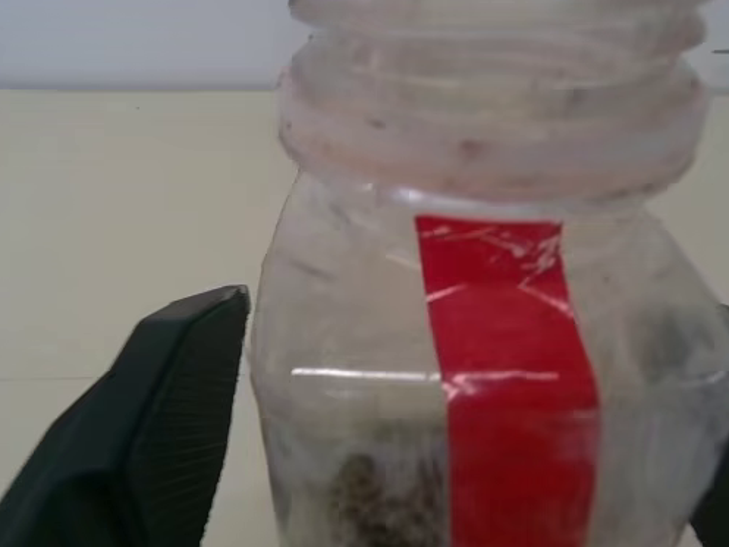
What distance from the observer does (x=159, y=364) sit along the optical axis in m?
0.070

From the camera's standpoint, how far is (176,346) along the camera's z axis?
73 mm

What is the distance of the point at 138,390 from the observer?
0.066 metres

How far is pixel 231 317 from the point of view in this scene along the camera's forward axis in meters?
0.091

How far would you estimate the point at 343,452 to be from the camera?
0.070m
